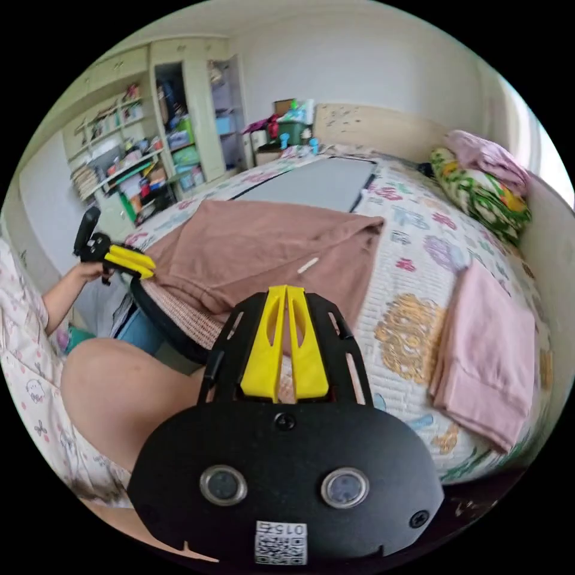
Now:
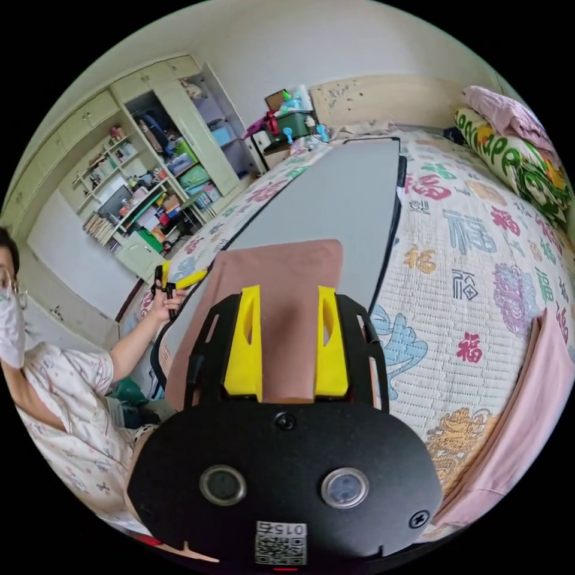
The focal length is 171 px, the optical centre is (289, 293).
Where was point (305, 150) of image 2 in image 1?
[295, 156]
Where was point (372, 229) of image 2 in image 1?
[340, 203]
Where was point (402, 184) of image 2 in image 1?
[366, 188]
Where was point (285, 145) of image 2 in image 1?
[277, 149]
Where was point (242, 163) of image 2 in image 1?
[232, 156]
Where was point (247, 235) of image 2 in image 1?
[243, 198]
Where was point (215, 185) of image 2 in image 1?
[202, 170]
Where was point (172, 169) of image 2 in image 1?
[169, 142]
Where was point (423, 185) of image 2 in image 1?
[383, 191]
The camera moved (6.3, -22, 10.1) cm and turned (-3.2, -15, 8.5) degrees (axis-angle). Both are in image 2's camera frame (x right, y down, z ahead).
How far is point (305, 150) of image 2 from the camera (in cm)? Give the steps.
In image 1: (295, 156)
Lens distortion: too large to triangulate
Estimated depth ≈ 114.8 cm
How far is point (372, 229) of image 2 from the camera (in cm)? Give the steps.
In image 1: (340, 203)
Lens distortion: too large to triangulate
Estimated depth ≈ 35.2 cm
